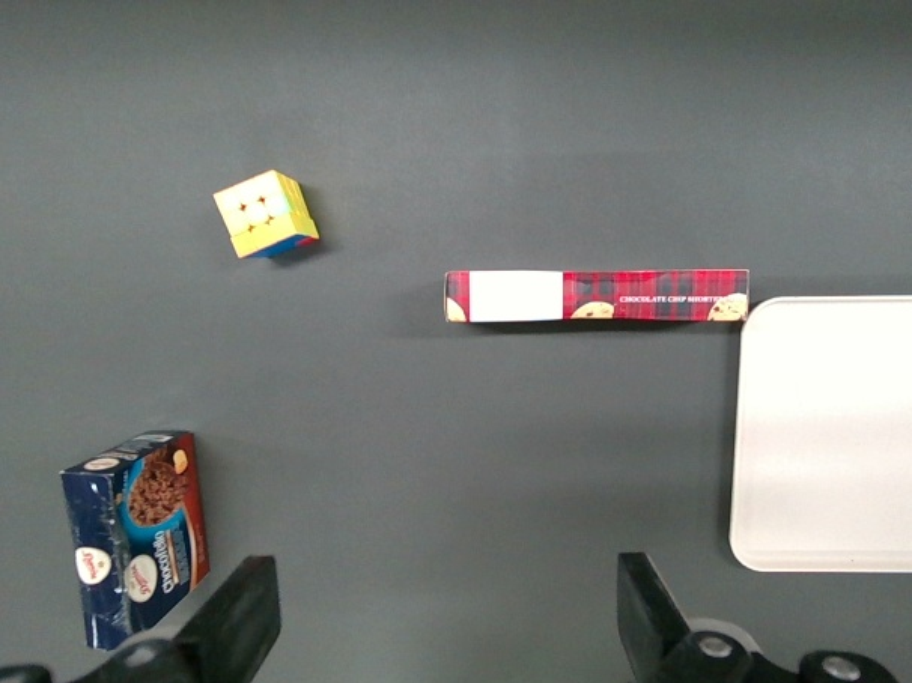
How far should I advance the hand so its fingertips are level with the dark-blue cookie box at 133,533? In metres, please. 0.306m.
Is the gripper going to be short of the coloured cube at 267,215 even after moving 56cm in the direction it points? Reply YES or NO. NO.
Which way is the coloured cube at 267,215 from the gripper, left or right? Left.
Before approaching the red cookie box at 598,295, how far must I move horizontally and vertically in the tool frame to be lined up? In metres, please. 0.100m right; 0.060m up.
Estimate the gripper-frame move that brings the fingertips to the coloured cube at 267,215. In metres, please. 0.166m left; 0.124m up; 0.341m forward.
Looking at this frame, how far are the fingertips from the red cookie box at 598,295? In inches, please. 12.5in.
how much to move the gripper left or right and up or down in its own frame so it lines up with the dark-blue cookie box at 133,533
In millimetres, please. 282mm left; 138mm down.
